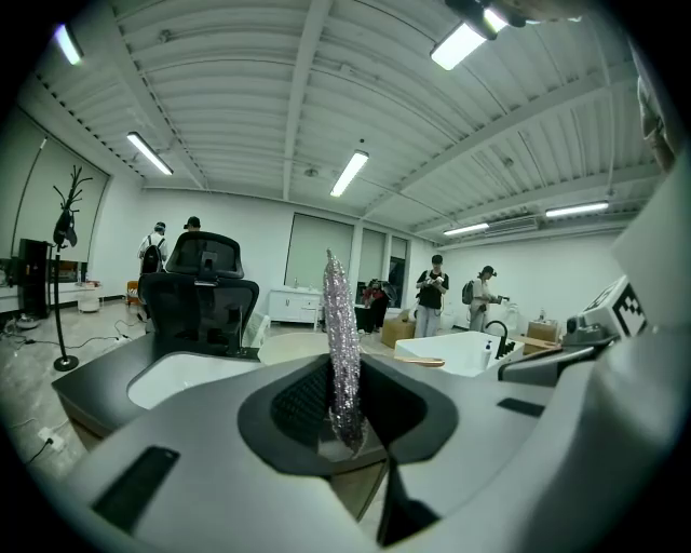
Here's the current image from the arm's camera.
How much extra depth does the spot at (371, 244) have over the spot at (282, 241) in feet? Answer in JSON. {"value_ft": 2.7}
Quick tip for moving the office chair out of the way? Push it slowly by the backrest.
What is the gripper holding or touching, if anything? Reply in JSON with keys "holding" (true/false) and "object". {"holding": true, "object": "long sparkly silver item"}
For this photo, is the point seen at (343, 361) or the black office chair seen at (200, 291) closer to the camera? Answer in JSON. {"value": "point seen at (343, 361)"}
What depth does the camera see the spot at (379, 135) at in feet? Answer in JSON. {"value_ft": 5.4}
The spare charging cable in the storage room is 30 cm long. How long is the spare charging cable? The spare charging cable is 30 cm long.
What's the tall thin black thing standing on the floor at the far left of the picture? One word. Coatrack
